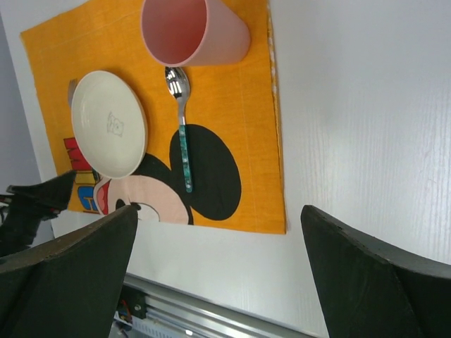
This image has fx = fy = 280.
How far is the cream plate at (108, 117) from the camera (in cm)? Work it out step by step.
Physical size ≈ 19.7 cm
Opposite edges: (90, 73), (127, 174)
Size in pixels = √((127 - 90)² + (174 - 73)²) = 108 px
Distance from the camera = focal length · physical size / size in pixels = 280 · 19.7 / 108 = 51.1 cm
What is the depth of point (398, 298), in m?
0.07
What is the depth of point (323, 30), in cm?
32.3
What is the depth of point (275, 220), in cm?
41.2
